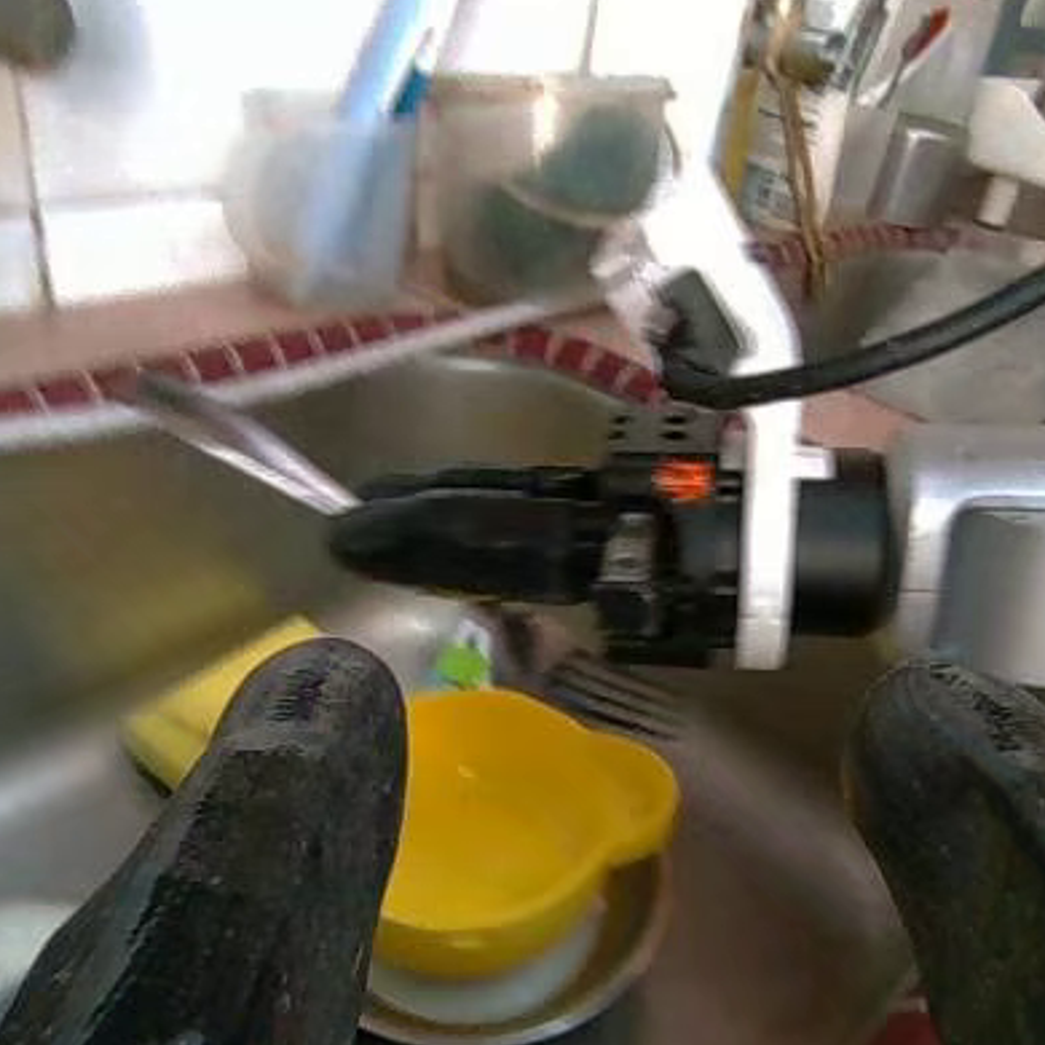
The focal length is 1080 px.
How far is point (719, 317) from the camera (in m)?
0.22
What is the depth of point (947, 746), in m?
0.09
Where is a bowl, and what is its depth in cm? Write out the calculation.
Location: (529, 802)
Endpoints: (513, 967), (549, 709)
Span in pixels = √((549 - 513)² + (967 - 709)²) = 260 px
True span ≈ 9.5 cm
Distance from the camera = focal length · true span / span in pixels = 1080 · 9.5 / 260 = 39.5 cm
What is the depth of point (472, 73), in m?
0.53
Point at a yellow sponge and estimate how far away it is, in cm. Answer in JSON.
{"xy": [172, 727], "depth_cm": 42.4}
